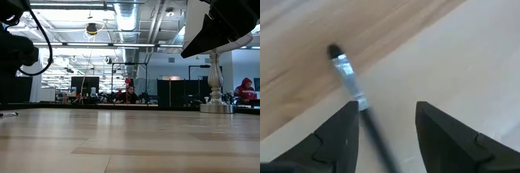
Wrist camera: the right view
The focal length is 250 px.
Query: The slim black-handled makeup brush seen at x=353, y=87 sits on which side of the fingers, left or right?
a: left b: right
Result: a: left
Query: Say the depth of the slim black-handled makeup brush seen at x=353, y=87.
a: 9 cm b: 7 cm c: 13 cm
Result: c: 13 cm
